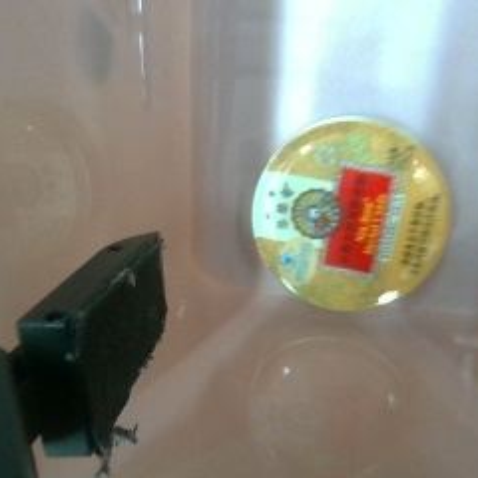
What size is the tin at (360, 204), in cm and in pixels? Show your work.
Actual span ≈ 6.9 cm
Opposite edges: (282, 282), (419, 146)
Span in the image = √((419 − 282)² + (282 − 146)²) = 193 px
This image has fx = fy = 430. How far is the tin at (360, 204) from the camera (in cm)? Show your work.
Distance = focal length × actual span / span in the image = 430 × 6.9 / 193 = 15.4 cm
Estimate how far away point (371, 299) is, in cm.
16.3
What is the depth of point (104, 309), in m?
0.07
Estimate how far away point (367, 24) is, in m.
0.16
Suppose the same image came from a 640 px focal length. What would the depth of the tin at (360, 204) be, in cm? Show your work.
Distance = focal length × actual span / span in the image = 640 × 6.9 / 193 = 22.9 cm
